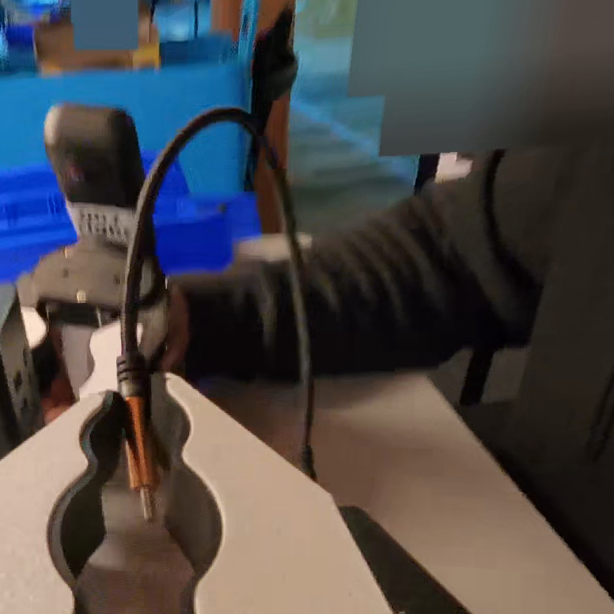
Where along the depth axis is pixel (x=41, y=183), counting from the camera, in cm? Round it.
66 cm
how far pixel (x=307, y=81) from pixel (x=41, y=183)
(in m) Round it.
4.96 m
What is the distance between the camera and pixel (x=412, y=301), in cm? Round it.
51 cm
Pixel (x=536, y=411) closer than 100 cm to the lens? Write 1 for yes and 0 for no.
1
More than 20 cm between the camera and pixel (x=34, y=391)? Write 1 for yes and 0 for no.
1
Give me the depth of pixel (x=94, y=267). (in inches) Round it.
14 in
